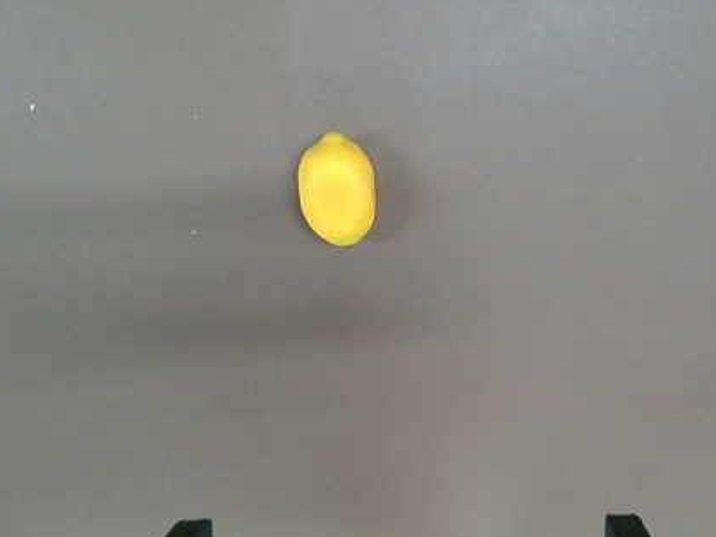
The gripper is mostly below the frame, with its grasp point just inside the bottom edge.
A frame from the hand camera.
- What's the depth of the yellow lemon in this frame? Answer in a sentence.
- The depth is 51.2 cm.
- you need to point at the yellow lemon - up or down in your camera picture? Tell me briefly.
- Up, toward the yellow lemon.
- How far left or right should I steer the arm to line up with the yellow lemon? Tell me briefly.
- Close to 7.6 cm to the left.
